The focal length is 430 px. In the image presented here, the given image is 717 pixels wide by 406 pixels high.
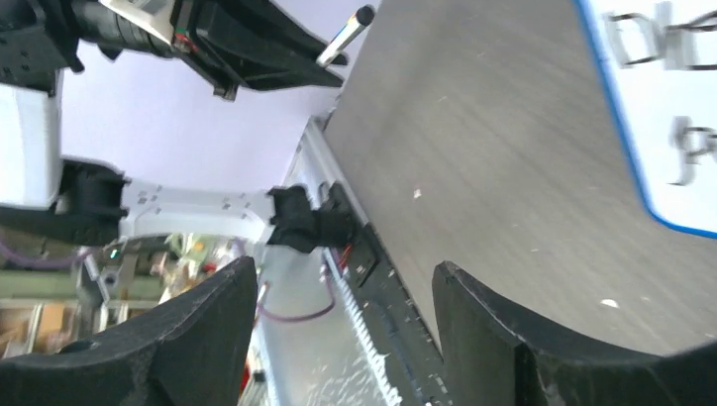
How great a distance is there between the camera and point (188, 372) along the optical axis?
0.09m

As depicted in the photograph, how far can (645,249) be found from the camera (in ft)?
1.08

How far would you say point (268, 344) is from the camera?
966 mm

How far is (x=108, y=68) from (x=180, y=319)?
0.78m

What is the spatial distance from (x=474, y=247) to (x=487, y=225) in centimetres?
2.9

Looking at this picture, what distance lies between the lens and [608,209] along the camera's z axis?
357mm

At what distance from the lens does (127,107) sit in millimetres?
765

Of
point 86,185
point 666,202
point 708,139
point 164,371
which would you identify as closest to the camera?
point 164,371

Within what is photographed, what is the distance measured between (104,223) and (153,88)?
36.2 cm

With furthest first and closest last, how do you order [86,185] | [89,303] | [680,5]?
[89,303] > [86,185] > [680,5]

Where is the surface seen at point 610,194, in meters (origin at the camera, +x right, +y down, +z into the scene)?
(0.209, -0.007, 0.357)

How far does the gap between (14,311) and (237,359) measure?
4.72 metres

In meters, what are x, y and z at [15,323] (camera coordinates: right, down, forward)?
(-2.968, 1.040, 3.598)

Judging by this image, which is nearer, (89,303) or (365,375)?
(365,375)

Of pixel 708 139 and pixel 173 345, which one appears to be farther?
pixel 708 139

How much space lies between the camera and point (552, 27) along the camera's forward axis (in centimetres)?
42.8

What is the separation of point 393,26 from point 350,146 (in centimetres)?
20.6

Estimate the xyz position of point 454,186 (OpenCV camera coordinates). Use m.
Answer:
(0.115, -0.020, 0.519)

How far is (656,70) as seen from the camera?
0.23m

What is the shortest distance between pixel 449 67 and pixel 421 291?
288 millimetres

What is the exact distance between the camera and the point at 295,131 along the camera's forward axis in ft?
3.05

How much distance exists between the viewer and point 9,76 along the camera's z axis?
0.33 meters

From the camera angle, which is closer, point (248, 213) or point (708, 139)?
point (708, 139)
